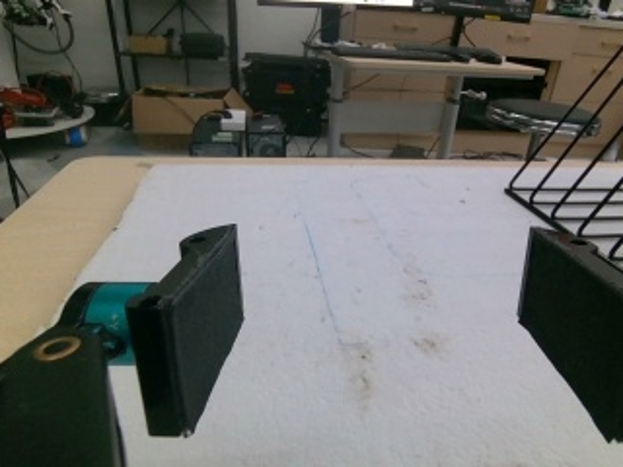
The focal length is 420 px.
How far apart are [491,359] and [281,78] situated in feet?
8.675

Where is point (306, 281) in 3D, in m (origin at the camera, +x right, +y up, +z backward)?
(-0.002, -0.028, -0.252)

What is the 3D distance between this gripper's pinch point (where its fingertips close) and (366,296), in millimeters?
131

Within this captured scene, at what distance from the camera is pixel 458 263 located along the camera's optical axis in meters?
0.274

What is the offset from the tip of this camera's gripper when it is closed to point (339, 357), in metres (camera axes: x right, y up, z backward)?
(-0.004, -0.051, -0.085)

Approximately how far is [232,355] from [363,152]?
2456 mm

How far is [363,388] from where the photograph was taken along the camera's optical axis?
18.1cm

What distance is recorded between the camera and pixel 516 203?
14.49 inches

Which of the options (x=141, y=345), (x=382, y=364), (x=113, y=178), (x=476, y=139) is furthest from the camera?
(x=476, y=139)

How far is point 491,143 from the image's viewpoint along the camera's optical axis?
2601mm

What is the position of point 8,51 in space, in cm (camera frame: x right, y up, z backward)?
(-164.9, 99.6, -241.3)

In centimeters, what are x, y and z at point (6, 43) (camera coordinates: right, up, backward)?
(-164.4, 102.9, -239.1)

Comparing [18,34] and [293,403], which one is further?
[18,34]

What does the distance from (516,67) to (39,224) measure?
1639 mm

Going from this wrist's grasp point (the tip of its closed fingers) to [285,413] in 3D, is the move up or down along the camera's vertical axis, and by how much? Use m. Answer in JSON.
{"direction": "down", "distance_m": 0.065}

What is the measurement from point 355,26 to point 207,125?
1194 millimetres

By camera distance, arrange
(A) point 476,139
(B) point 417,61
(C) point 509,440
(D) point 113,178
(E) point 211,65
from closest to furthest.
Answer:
(C) point 509,440, (D) point 113,178, (B) point 417,61, (A) point 476,139, (E) point 211,65

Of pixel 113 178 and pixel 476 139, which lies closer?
pixel 113 178

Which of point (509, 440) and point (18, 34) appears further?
point (18, 34)

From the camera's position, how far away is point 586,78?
95.97 inches

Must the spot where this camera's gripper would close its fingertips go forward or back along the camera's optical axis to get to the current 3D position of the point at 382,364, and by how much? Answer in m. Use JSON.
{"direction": "forward", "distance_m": 0.081}

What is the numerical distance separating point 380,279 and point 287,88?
2.570 metres

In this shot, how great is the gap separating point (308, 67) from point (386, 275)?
2.507 metres

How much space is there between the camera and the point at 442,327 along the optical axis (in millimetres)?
217

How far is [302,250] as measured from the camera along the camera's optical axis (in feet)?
0.929

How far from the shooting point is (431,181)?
405mm

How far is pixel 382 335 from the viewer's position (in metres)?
0.211
